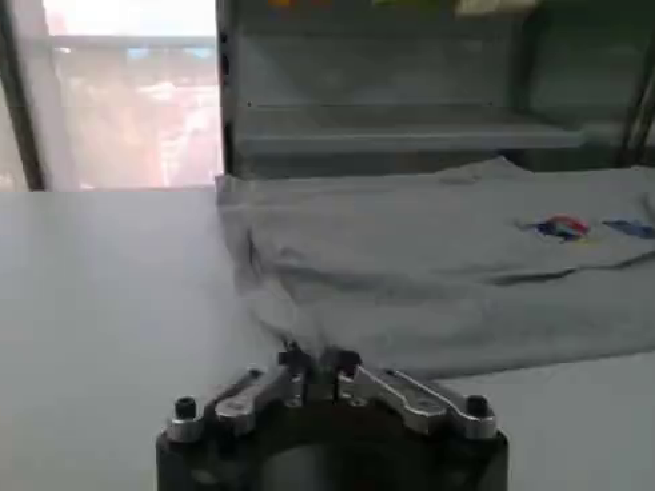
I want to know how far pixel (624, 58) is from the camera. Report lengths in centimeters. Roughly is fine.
Approximately 117 centimetres
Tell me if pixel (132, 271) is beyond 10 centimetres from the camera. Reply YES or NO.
YES
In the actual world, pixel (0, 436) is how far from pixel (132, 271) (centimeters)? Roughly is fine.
Approximately 15 centimetres
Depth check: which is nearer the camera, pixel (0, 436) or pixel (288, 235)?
Pixel (0, 436)
